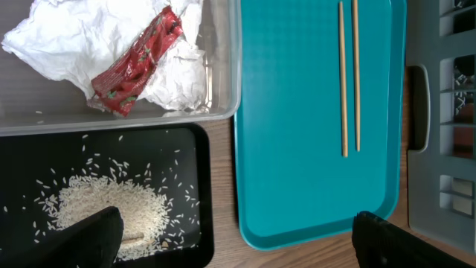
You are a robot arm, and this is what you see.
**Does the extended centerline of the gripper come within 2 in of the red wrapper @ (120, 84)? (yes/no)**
No

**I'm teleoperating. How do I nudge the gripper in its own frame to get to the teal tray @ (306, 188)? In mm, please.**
right: 109, down: 176, forward: 239

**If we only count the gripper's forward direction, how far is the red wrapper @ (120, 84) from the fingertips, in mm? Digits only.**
166

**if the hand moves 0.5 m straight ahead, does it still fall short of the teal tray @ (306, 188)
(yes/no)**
No

